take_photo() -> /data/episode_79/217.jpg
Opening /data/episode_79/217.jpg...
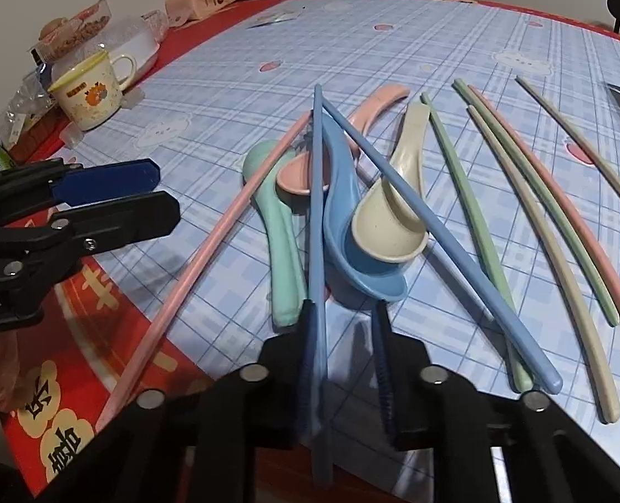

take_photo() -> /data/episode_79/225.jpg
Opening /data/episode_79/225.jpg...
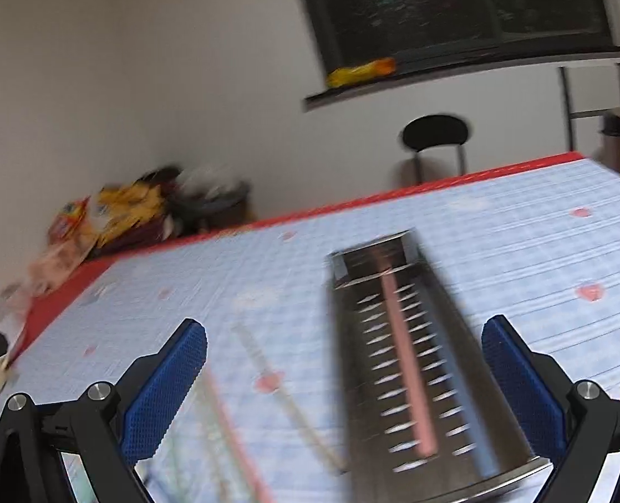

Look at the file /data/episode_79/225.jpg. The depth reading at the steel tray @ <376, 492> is 16.5 cm.
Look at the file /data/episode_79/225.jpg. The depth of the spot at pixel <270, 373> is 29.2 cm.
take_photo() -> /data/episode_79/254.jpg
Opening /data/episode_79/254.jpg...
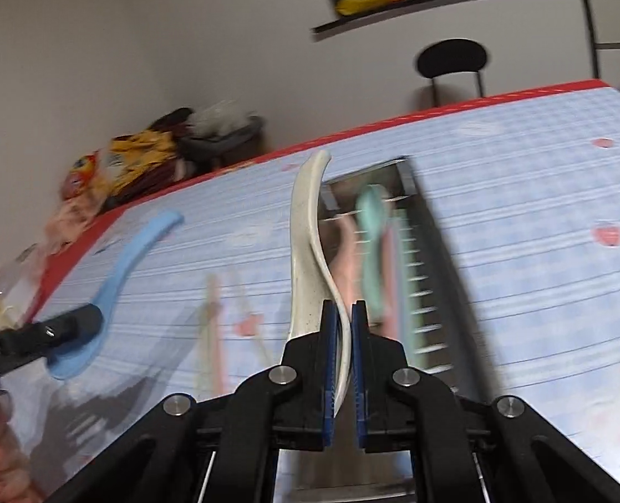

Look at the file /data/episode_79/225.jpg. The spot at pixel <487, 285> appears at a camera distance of 29.5 cm.
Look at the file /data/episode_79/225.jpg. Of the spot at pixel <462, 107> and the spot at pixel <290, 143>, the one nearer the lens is the spot at pixel <462, 107>.
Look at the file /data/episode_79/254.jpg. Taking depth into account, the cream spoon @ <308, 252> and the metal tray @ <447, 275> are 9.3 cm apart.
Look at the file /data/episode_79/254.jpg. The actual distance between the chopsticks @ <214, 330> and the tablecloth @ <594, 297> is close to 29.4 cm.
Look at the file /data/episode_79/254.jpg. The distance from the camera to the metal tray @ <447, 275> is 19.1 cm.
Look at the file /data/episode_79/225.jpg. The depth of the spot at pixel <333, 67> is 121.9 cm.
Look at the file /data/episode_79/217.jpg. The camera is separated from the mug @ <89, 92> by 33.1 cm.
